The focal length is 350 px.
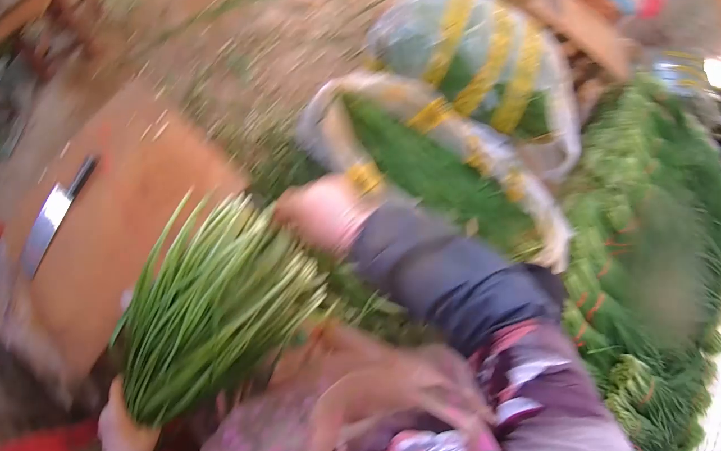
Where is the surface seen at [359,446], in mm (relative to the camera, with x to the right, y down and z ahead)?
(-1, 172, 230)

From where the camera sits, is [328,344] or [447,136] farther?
[447,136]

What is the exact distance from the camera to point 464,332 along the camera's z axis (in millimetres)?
306

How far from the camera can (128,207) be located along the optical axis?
48.1 centimetres

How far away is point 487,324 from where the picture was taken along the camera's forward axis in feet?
0.934

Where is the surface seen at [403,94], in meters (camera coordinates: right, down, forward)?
(0.098, -0.300, 0.748)

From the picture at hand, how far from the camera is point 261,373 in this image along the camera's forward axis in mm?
403

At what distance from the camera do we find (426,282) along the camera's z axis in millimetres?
316

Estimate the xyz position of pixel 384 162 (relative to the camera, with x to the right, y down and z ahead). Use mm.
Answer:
(52, -135, 736)

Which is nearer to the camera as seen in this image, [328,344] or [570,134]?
[328,344]

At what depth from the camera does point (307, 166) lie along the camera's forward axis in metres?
0.816

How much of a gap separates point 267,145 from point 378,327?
1.712 ft

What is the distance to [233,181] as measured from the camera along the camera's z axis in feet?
1.810

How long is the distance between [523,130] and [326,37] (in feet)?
2.186

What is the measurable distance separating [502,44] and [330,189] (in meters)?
0.740

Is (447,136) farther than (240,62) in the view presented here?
No

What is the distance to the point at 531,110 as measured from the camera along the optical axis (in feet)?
2.640

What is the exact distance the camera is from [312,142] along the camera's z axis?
736 mm

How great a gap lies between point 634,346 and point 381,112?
898mm

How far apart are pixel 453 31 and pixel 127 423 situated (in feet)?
3.366

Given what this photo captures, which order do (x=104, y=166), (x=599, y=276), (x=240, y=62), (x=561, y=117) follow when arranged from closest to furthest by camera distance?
(x=104, y=166) < (x=599, y=276) < (x=561, y=117) < (x=240, y=62)

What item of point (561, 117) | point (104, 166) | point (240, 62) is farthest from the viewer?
point (240, 62)

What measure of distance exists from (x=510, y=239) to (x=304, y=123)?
532 mm
